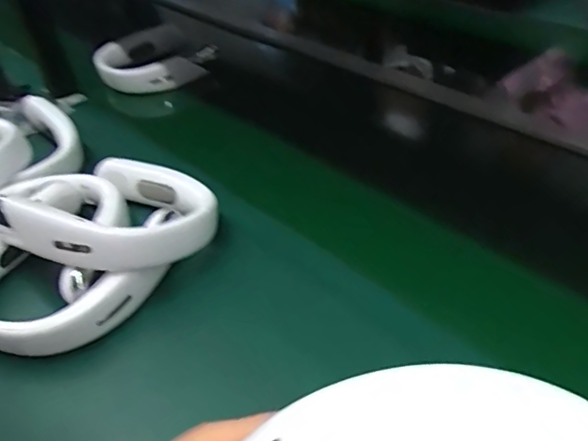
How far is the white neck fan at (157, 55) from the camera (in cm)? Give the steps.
Opposite edges: (98, 75), (187, 42)
Actual span ≈ 18.2 cm
Apparent span = sqrt((187 - 98)^2 + (75 - 42)^2) = 95 px
Focal length ≈ 500 px
Depth = focal length * actual span / apparent span = 500 * 18.2 / 95 = 95.8 cm
